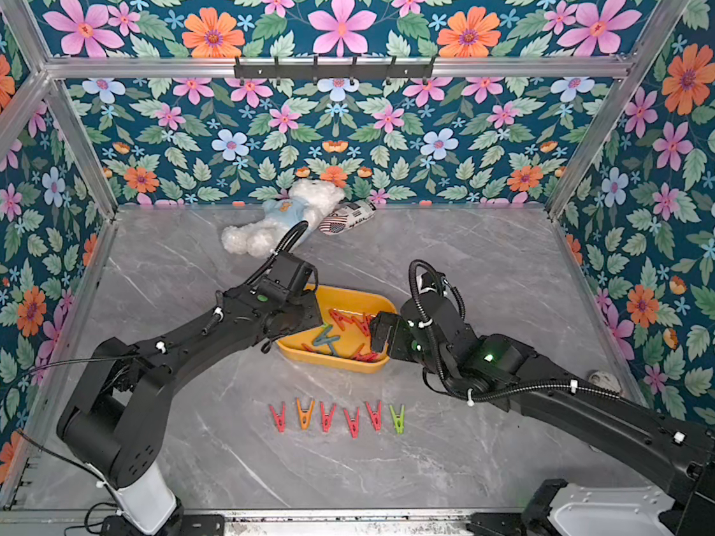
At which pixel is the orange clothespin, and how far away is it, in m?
(304, 416), 0.872 m
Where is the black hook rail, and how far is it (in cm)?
(277, 72), 95.0 cm
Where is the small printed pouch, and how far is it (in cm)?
(350, 213), 116.4 cm
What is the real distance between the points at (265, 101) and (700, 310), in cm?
92.2
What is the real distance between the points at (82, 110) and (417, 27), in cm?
73.9
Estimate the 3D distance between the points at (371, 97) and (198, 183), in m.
0.491
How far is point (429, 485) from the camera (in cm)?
81.0
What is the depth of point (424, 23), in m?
0.896
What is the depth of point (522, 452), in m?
0.841
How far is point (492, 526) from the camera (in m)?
0.760
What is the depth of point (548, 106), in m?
1.040
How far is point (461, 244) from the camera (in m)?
1.158
